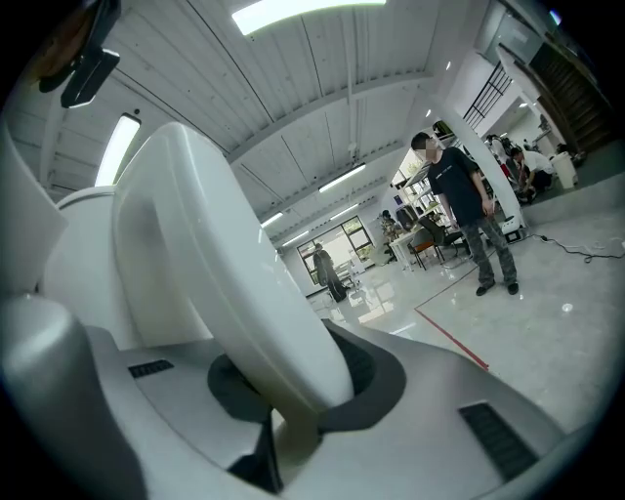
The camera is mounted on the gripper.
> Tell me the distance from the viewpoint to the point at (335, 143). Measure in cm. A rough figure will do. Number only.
247
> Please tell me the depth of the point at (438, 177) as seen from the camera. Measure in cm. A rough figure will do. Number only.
108
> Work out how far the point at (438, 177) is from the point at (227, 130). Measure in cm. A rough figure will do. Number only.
245
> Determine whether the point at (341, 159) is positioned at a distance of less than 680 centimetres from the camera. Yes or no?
Yes
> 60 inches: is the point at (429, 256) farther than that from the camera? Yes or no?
Yes
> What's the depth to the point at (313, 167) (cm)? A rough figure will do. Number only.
293
